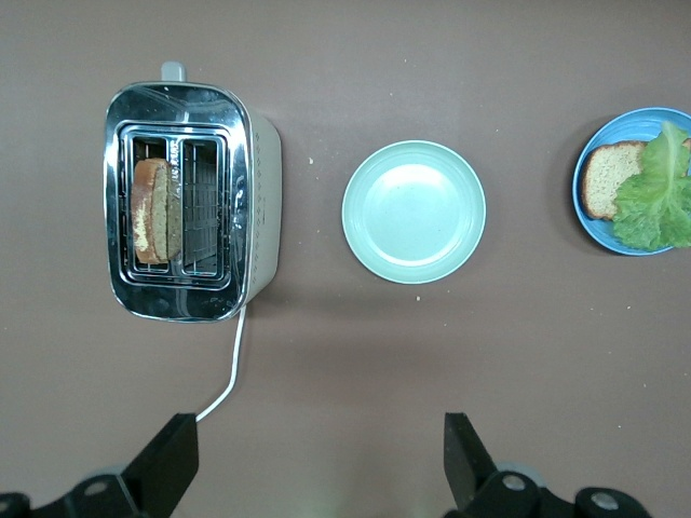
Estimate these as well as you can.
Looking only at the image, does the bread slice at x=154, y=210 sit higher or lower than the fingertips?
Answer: higher
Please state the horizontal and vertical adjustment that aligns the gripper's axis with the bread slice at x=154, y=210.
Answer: 17.4 cm to the left, 9.2 cm up
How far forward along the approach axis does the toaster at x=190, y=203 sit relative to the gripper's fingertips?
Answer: 28.9 cm
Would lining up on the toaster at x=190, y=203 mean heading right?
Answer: no
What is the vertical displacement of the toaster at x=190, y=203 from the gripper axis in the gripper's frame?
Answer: 10.1 cm up
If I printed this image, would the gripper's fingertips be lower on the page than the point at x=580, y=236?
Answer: yes
